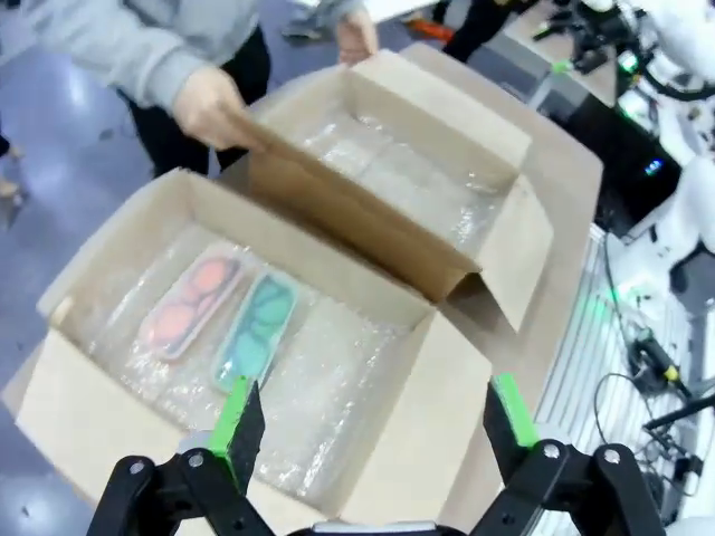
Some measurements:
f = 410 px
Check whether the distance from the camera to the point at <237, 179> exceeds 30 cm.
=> Yes.
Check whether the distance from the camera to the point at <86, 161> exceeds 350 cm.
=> No.
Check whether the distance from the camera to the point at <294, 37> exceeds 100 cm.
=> Yes.
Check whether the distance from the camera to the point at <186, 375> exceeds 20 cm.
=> Yes.
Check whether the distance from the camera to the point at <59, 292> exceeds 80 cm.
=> No.
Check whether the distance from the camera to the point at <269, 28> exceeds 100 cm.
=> Yes.
